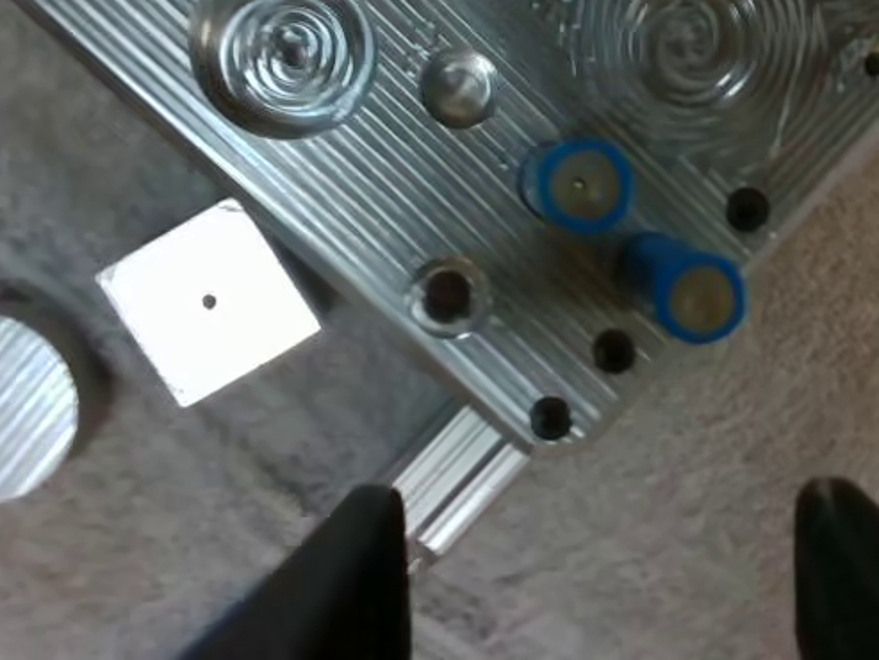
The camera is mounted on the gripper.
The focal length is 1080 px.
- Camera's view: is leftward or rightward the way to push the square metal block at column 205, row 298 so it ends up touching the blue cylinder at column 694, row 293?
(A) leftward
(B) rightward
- (B)
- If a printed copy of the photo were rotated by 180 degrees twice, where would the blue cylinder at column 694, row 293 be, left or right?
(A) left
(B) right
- (B)
